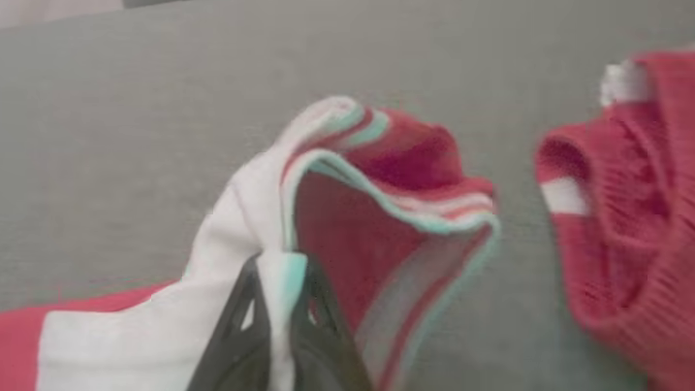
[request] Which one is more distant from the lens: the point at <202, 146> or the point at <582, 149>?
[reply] The point at <202, 146>
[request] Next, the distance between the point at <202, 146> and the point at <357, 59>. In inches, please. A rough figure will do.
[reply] Around 4 inches
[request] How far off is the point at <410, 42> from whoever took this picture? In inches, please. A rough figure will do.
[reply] Around 11 inches
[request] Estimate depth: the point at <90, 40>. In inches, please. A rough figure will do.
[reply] Around 13 inches
